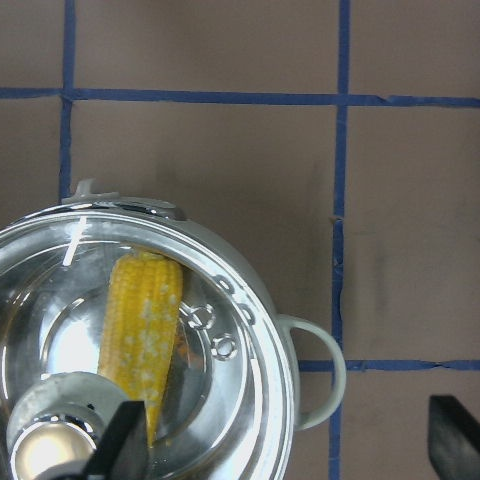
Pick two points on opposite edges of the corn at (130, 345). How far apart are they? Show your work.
Physical span ≈ 4.9 cm
Opposite edges: (101, 341), (171, 352)
Apparent span = √((171 − 101)² + (352 − 341)²) = 71 px
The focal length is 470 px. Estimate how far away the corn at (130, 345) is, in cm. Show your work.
Distance = focal length × physical span / apparent span = 470 × 4.9 / 71 = 32.4 cm
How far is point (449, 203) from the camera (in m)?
0.42
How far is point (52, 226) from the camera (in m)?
0.28
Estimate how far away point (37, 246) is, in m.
0.28
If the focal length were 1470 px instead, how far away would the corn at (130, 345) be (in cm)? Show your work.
Distance = focal length × physical span / apparent span = 1470 × 4.9 / 71 = 101.5 cm
